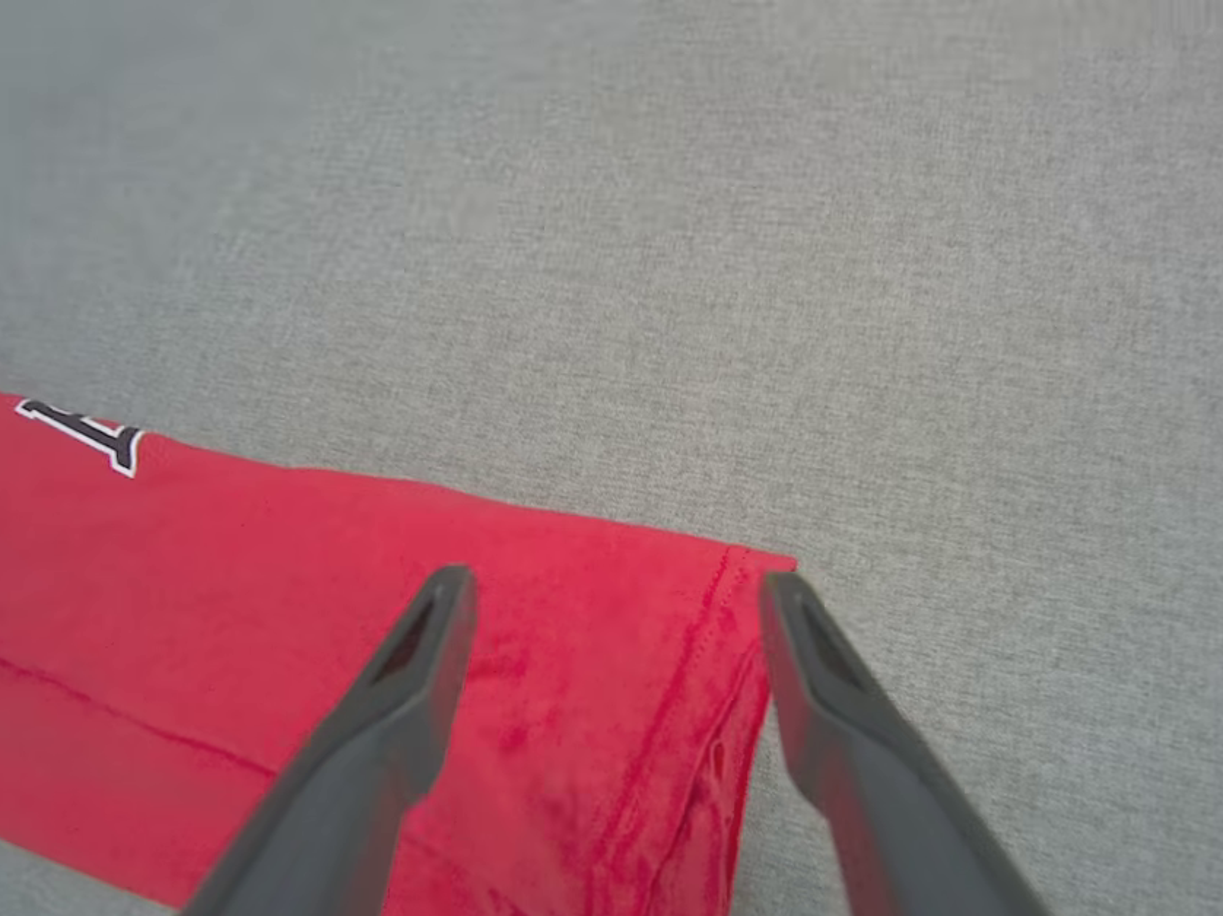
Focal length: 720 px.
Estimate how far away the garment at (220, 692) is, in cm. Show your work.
True span ≈ 13.1 cm
Opposite edges: (164, 901), (280, 469)
Apparent span = sqrt((280 - 164)^2 + (901 - 469)^2) = 447 px
Depth = focal length * true span / apparent span = 720 * 13.1 / 447 = 21.1 cm
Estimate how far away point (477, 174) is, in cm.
25.8
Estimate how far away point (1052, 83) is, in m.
0.228
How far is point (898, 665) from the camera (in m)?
0.182
